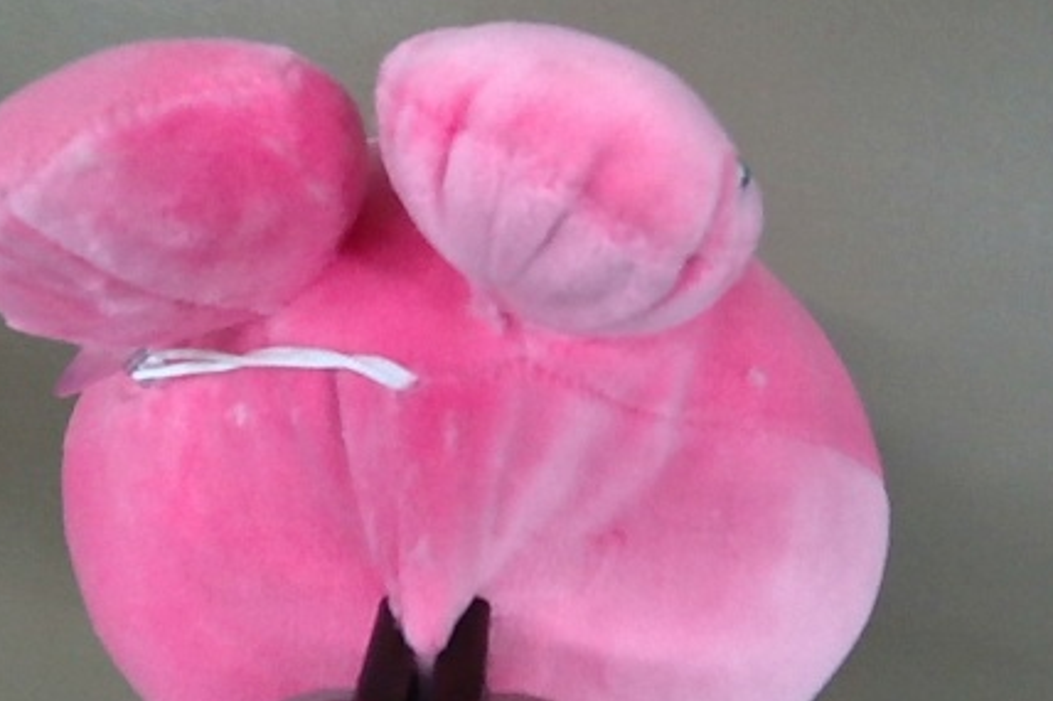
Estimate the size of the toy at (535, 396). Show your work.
Physical size ≈ 14.5 cm
Opposite edges: (73, 420), (847, 381)
Size in the image = √((847 - 73)² + (420 - 381)²) = 775 px
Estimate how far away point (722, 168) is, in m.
0.154
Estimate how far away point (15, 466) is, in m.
0.322
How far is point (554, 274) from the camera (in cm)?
15.1
